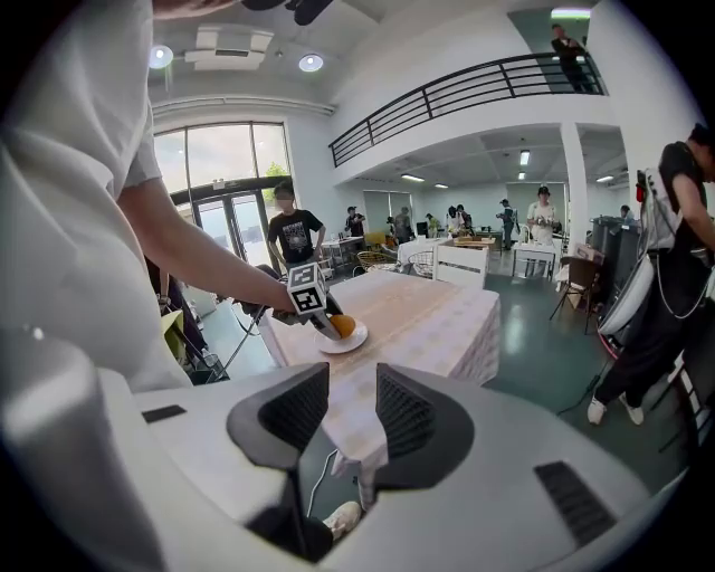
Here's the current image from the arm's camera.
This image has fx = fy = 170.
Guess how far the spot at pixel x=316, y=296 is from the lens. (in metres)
Roughly 0.33 meters
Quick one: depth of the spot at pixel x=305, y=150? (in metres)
Roughly 3.33 meters
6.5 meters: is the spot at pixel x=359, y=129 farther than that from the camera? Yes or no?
No
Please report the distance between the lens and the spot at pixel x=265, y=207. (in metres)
Roughly 3.34 meters
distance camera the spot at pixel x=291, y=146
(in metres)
Roughly 3.11 meters
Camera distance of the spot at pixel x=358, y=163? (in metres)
Roughly 3.21 meters
